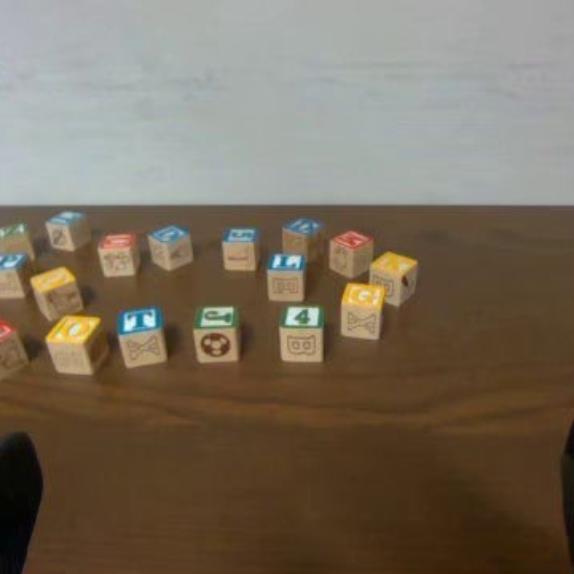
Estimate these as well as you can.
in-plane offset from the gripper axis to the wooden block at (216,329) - Left: 5.4 cm, down: 11.0 cm.
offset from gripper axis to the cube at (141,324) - Left: 10.8 cm, down: 10.8 cm.
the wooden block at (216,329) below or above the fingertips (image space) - Above.
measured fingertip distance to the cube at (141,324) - 29.5 cm.
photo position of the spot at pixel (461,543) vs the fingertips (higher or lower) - Lower.
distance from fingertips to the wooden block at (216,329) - 27.6 cm.
